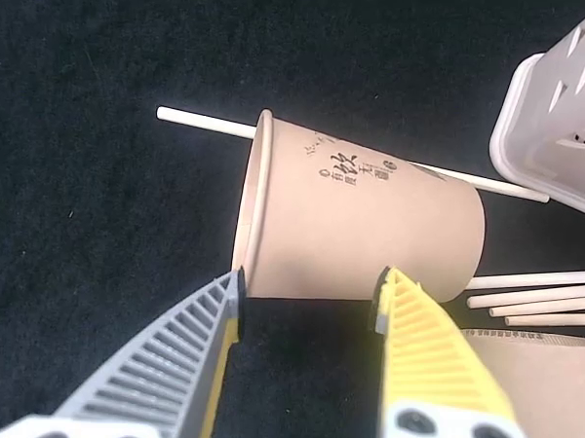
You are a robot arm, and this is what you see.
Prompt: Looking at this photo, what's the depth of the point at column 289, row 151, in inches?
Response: The depth is 5.8 in.

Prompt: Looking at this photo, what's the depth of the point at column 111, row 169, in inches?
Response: The depth is 8.6 in.

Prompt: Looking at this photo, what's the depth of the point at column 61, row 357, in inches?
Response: The depth is 8.0 in.

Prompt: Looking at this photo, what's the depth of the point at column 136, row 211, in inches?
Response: The depth is 8.5 in.

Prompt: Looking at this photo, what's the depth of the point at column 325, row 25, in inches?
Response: The depth is 9.3 in.

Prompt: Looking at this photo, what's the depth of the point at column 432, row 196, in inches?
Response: The depth is 6.5 in.

